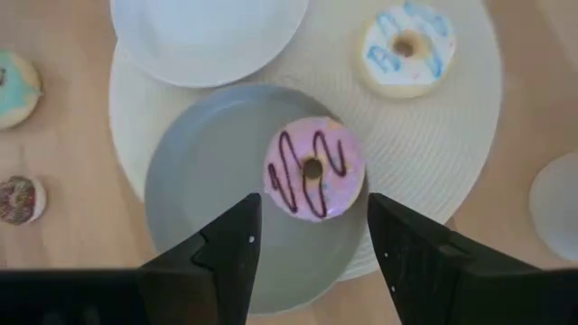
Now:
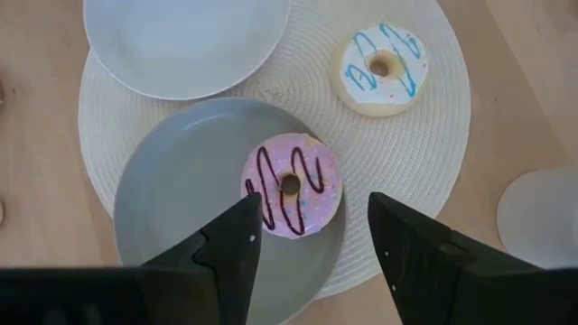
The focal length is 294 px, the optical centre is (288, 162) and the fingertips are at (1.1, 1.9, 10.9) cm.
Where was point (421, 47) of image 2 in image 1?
[448, 25]
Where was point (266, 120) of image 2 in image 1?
[288, 105]
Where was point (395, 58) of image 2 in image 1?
[420, 38]
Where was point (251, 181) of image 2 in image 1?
[273, 165]
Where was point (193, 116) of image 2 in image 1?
[216, 103]
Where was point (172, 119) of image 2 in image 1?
[196, 106]
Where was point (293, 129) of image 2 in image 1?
[315, 113]
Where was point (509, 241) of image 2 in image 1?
[544, 228]
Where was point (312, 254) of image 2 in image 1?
[335, 237]
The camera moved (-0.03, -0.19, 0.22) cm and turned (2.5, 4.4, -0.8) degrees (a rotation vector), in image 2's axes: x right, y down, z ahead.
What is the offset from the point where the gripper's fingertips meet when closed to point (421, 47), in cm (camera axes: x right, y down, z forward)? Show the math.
Match in image 1: (448, 25)
Lens distortion: small
With the camera's turn undone = (448, 25) rotated by (-2.5, -4.4, 0.8) degrees = (419, 47)
Disparity in x = 419 - 421 = -2 px, too small to triangulate
Depth by eye ≈ 25.5 cm
Right of the camera = (x - centre x) × depth / focal length = (421 - 288) × 25.5 / 294 = 11.5 cm
Down from the camera = (y - centre y) × depth / focal length = (47 - 162) × 25.5 / 294 = -10.0 cm
From the fingertips = (right, down, depth) - fingertips = (11.5, -10.0, 25.5) - (1.1, 1.9, 10.9) = (10.4, -11.9, 14.6) cm
Is that point where the fingertips would close? no
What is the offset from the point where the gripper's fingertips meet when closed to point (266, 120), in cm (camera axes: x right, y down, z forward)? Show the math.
Match in image 1: (288, 105)
Lens distortion: small
With the camera's turn undone = (288, 105) rotated by (-2.5, -4.4, 0.8) degrees = (266, 118)
Disparity in y = 118 - 120 = -2 px, too small to triangulate
Depth by eye ≈ 26.0 cm
Right of the camera = (x - centre x) × depth / focal length = (266 - 288) × 26.0 / 294 = -1.9 cm
Down from the camera = (y - centre y) × depth / focal length = (120 - 162) × 26.0 / 294 = -3.7 cm
From the fingertips = (right, down, depth) - fingertips = (-1.9, -3.7, 26.0) - (1.1, 1.9, 10.9) = (-3.0, -5.6, 15.1) cm
Is that point where the fingertips would close? no
